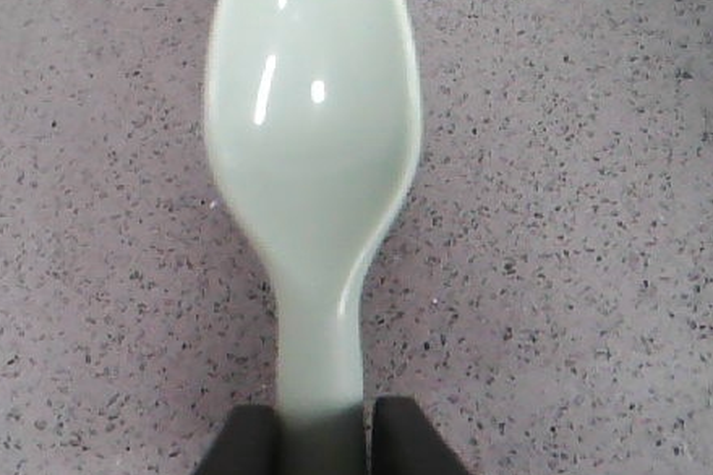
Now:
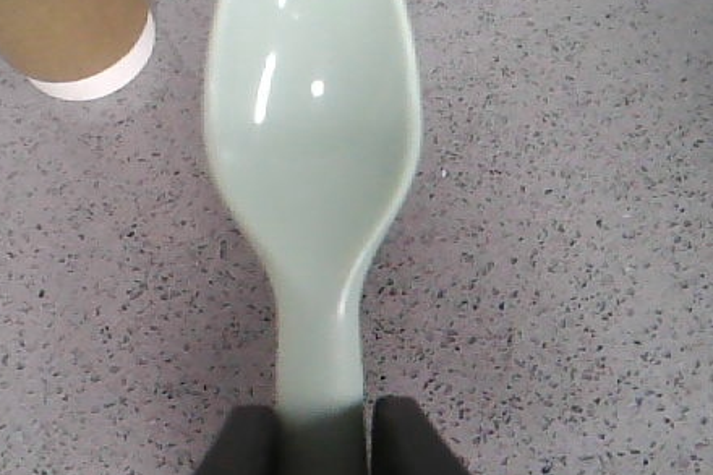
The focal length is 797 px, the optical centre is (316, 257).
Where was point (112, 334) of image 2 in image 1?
[118, 156]
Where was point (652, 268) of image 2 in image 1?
[612, 95]
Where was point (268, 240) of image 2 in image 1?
moved
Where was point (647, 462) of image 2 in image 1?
[600, 256]
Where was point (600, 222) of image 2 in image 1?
[567, 57]
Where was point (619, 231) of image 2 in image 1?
[584, 64]
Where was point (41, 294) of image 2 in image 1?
[53, 123]
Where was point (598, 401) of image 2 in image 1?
[558, 206]
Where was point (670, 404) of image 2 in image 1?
[623, 208]
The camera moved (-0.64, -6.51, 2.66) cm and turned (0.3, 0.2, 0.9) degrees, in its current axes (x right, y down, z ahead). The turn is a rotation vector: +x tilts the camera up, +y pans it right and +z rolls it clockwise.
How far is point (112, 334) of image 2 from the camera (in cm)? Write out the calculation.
In image 1: (118, 156)
Lens distortion: small
Corrected for the turn = (118, 156) rotated by (-0.3, -0.2, -0.9) degrees = (114, 163)
Disparity in y = 163 − 334 = -171 px
Pixels from centre = 163 − 257 = -94 px
Depth = (focal length × move down − pixels from centre × move ahead) / disparity = (797 × (-6.51) − (-94) × 2.66) / (-171) = (-5188.47 − (-250.04)) / (-171) = -4938.43 / (-171) = 28.9 cm
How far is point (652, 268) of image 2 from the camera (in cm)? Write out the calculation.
In image 1: (612, 95)
Lens distortion: small
Corrected for the turn = (612, 95) rotated by (-0.3, -0.2, -0.9) degrees = (606, 95)
Disparity in y = 95 − 268 = -173 px
Pixels from centre = 95 − 257 = -162 px
Depth = (focal length × move down − pixels from centre × move ahead) / disparity = (797 × (-6.51) − (-162) × 2.66) / (-173) = (-5188.47 − (-430.92)) / (-173) = -4757.55 / (-173) = 27.5 cm
